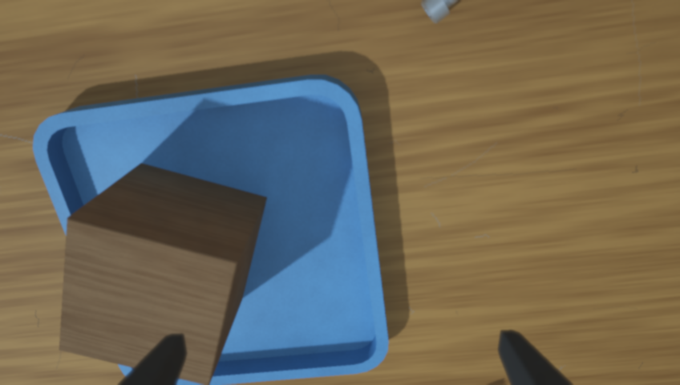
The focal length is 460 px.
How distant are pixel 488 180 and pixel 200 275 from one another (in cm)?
11.7

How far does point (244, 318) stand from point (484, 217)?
0.117 meters

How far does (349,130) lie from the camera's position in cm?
16.9

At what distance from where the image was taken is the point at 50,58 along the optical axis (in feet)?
0.576

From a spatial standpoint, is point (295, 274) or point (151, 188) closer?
point (151, 188)

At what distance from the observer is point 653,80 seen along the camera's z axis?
0.171m

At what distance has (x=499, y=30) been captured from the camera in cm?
16.6

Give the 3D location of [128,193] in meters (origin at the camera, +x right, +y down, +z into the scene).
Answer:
(-0.074, 0.000, 0.162)

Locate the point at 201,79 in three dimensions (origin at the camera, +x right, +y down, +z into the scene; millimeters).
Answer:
(-53, -43, 176)

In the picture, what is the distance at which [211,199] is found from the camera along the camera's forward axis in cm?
17.5

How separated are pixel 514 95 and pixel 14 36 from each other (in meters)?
0.188

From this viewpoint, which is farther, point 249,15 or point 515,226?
point 515,226

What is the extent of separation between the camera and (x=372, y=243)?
0.186 metres

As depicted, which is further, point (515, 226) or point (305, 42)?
point (515, 226)

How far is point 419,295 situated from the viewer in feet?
0.689

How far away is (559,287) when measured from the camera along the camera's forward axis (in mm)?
206

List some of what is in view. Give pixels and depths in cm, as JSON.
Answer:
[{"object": "cube", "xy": [158, 268], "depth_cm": 14.4}, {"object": "tray", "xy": [301, 220], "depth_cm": 19.4}]

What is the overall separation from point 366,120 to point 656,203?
4.88 inches
